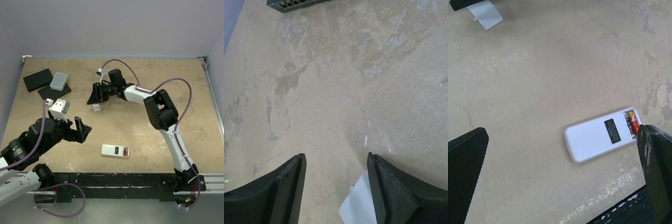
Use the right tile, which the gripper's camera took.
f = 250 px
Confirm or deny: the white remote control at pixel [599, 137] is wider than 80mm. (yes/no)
No.

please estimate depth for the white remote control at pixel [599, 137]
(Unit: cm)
It's roughly 38.4cm from the lens.

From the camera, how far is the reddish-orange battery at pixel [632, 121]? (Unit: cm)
Maybe 41.6cm.

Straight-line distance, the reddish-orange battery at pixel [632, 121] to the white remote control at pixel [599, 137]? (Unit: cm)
Around 6.7cm, point to point.

